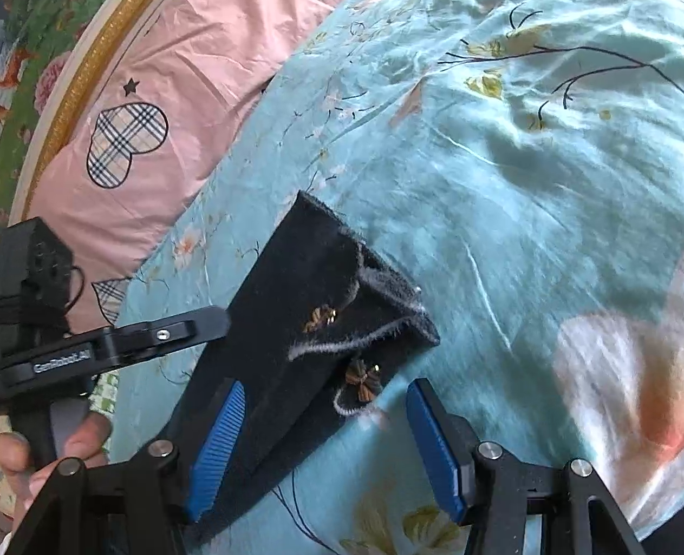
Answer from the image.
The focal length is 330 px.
In this image, the depth of point x=560, y=361 is roughly 7.9 centimeters.
The distance from point x=258, y=203 to point x=260, y=84 is 37.1 centimeters.
Looking at point x=258, y=203 and point x=364, y=173, what sits nearer the lens is point x=364, y=173.
